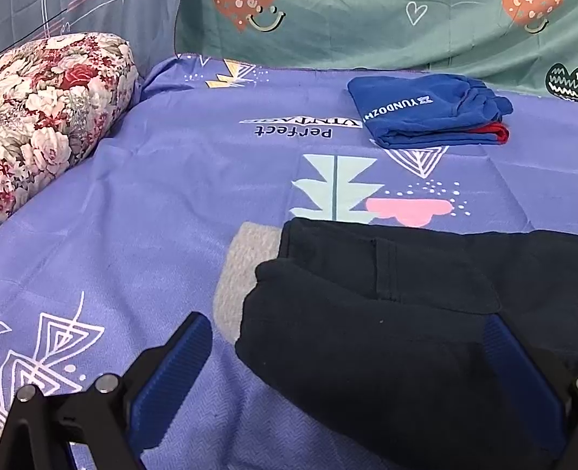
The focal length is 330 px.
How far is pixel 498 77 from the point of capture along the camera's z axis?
1.771ft

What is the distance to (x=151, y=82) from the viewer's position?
23.47 inches

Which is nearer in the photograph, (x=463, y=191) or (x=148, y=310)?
(x=148, y=310)

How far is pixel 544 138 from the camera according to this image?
0.406 metres

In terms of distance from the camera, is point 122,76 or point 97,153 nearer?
point 97,153

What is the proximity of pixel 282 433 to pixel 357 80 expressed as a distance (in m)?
0.529

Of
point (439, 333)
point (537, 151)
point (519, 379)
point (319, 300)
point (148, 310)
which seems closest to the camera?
point (519, 379)

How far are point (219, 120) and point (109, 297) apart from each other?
31.7 centimetres

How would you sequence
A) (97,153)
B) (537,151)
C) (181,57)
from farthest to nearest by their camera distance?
(181,57)
(97,153)
(537,151)

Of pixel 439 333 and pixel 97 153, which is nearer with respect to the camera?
pixel 439 333

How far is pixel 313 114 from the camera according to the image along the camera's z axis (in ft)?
1.578

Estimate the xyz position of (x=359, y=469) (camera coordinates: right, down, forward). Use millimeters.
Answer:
(29, 116, 133)

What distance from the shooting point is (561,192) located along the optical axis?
1.030ft

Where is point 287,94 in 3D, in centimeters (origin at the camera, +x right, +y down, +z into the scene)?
(-0.9, -23.5, 52.9)

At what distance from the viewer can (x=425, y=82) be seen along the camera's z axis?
17.59 inches

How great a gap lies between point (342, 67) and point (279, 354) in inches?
23.81

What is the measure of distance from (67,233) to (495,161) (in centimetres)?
53.0

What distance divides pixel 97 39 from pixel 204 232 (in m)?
0.503

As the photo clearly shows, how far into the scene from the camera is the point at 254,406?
172 millimetres

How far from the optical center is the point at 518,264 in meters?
0.216

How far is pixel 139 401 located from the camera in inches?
2.83

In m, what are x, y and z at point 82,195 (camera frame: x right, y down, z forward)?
(-0.272, -0.047, 0.373)

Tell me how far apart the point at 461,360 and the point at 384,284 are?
8.9 centimetres
